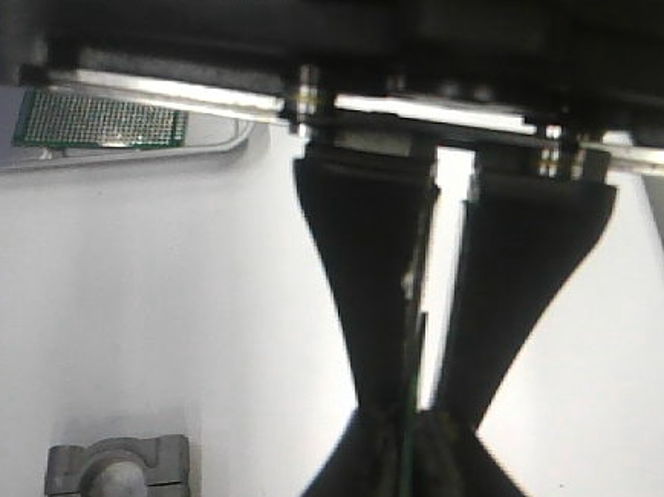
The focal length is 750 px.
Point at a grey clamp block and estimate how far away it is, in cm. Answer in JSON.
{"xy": [117, 491], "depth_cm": 29.7}
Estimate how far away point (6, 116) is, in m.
0.365
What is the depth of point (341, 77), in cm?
12.4
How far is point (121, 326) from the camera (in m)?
0.327
